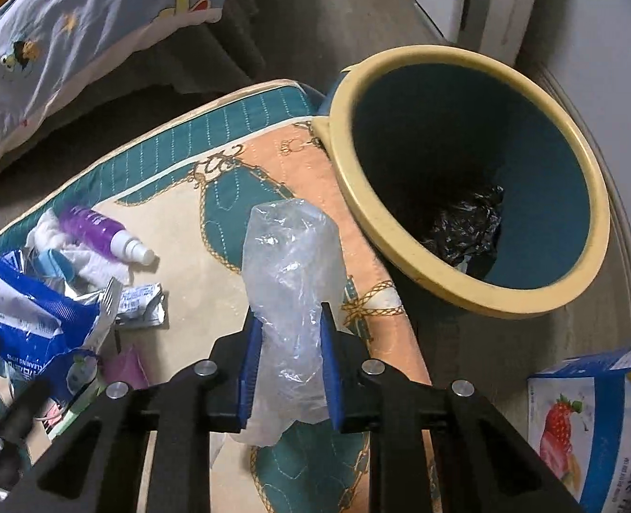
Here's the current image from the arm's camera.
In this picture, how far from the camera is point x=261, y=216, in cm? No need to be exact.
About 12 cm.
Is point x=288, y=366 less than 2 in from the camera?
no
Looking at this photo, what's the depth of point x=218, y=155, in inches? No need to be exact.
Point x=218, y=155 sits about 9 in away.
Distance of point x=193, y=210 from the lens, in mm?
Close to 217 mm.
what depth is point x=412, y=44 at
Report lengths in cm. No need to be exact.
I'd say 62 cm.
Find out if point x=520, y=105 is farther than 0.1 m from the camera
yes
